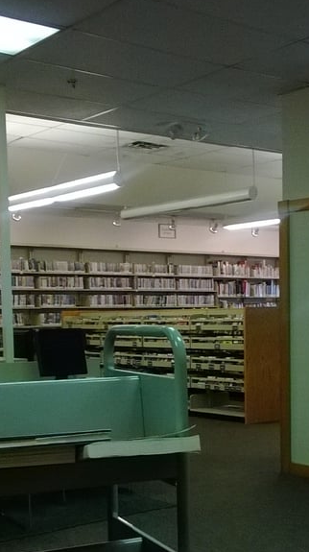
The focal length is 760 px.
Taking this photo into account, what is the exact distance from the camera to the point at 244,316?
28.9 ft

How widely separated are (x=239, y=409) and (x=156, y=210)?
9.76ft

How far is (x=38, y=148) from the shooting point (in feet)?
32.7

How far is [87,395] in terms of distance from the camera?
9.34 feet

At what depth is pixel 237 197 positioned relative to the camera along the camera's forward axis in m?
9.17

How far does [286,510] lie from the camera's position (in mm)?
5008

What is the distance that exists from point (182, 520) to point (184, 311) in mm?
7596

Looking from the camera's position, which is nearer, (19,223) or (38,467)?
(38,467)

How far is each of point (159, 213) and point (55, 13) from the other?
6.22 meters

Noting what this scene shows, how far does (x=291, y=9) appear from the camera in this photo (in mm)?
4493

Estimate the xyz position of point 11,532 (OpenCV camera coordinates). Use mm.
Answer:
(-873, 1556, 4551)

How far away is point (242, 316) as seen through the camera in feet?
29.2

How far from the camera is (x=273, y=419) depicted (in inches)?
350

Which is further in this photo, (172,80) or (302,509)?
(172,80)

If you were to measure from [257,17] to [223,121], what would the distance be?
269cm

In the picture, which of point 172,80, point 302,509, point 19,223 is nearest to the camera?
point 302,509

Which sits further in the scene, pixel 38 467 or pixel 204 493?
pixel 204 493

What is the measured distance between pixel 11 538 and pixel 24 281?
320 inches

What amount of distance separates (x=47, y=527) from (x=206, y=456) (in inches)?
99.1

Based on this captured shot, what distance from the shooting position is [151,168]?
1139 centimetres

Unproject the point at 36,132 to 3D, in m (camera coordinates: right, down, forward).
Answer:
(-1.34, -1.63, 8.85)

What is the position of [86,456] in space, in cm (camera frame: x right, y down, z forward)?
(-19, 52, 216)

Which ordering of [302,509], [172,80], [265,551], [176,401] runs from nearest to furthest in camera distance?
[176,401] < [265,551] < [302,509] < [172,80]
